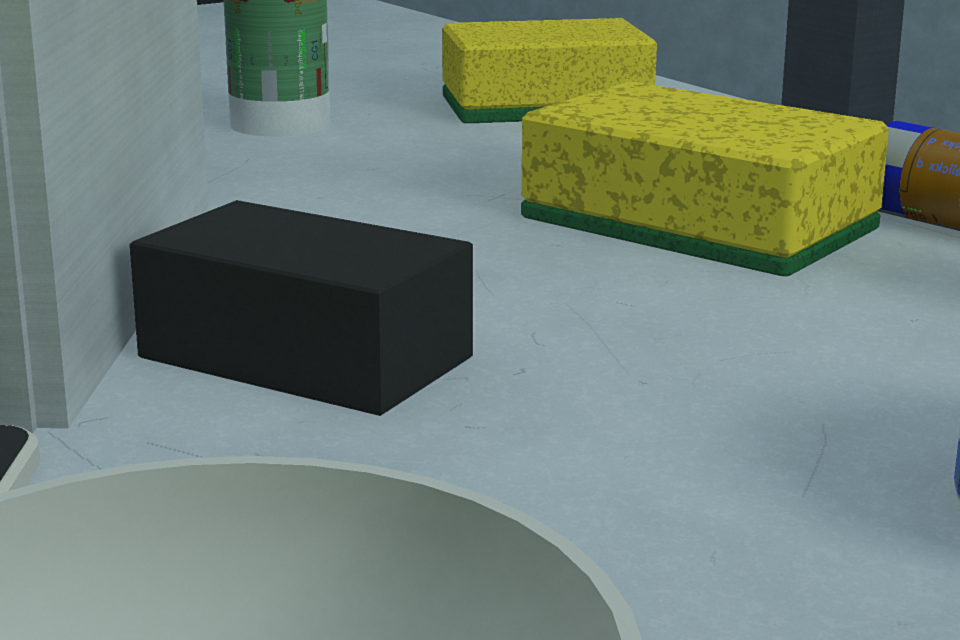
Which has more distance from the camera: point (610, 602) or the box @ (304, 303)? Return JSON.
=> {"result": "box @ (304, 303)"}
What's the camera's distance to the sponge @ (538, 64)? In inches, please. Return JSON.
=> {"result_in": 28}
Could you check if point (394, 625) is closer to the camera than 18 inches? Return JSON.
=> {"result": true}
